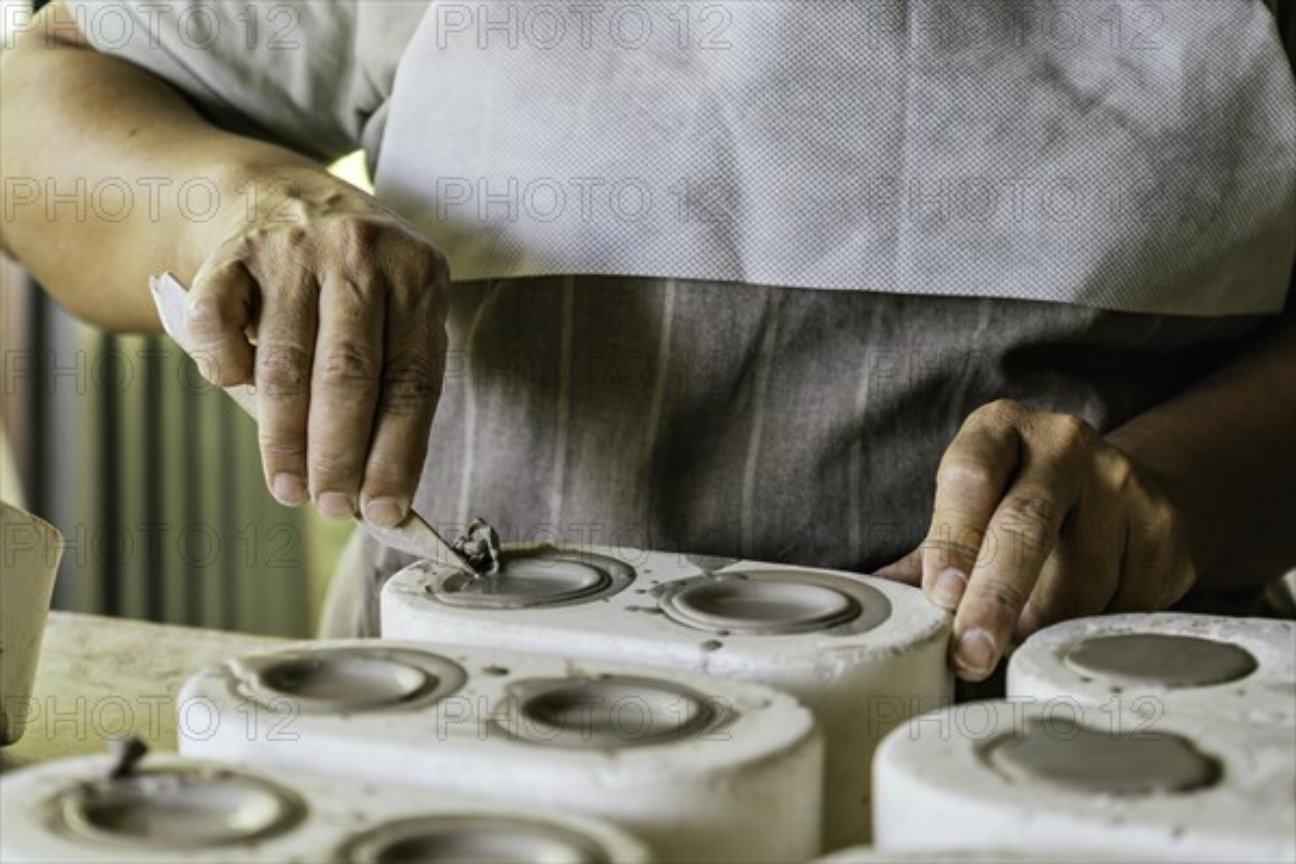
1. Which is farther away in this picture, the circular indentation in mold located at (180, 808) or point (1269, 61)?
point (1269, 61)
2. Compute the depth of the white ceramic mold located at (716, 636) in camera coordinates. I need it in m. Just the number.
1.23
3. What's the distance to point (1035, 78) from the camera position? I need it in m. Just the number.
1.56
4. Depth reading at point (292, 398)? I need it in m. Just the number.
1.38
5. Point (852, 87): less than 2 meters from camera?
Yes
